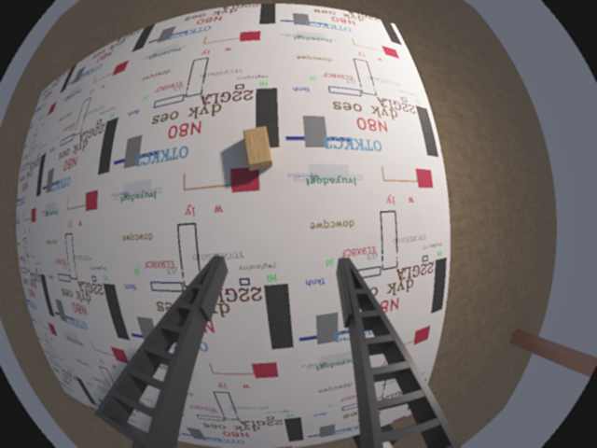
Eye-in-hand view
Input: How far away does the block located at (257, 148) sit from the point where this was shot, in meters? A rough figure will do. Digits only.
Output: 0.19
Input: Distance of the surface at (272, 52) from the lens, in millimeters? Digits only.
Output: 216
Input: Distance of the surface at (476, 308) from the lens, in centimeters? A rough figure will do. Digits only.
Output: 100
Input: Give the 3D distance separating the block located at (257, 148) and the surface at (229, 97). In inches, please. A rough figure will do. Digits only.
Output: 4
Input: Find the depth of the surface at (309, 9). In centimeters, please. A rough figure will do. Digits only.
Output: 22
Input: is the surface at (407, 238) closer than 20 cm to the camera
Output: nope
